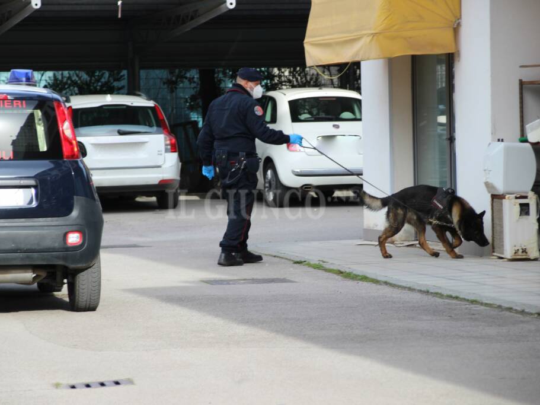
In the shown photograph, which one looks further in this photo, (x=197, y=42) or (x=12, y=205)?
(x=197, y=42)

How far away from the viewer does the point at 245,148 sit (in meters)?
20.0

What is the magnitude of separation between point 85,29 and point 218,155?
29.2 meters

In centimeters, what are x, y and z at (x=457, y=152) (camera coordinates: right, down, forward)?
(196, -52, 2146)

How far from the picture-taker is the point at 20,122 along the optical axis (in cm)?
1429

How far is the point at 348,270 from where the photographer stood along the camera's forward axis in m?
18.6

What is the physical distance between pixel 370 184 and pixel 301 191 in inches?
399

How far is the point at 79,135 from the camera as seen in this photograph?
31494 millimetres

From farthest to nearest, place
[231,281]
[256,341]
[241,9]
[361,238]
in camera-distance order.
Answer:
[241,9] > [361,238] > [231,281] > [256,341]

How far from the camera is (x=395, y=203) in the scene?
2066cm

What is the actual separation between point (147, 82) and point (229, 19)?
3.78m

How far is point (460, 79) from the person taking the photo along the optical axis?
2102 centimetres

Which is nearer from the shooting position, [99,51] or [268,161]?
[268,161]

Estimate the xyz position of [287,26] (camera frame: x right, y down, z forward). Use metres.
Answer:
(0.43, -4.34, 50.78)

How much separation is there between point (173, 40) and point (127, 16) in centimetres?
278

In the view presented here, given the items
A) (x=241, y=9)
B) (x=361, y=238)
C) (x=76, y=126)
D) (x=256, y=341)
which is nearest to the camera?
(x=256, y=341)

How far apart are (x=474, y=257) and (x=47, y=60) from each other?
2908cm

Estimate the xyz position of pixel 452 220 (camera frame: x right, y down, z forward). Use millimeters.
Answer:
(1767, 178, 19879)

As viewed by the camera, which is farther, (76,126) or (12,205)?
(76,126)

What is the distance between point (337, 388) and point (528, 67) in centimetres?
1052

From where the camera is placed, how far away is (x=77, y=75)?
50.6 metres

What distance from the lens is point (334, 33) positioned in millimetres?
21908

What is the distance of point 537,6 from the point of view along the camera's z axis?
66.1 feet
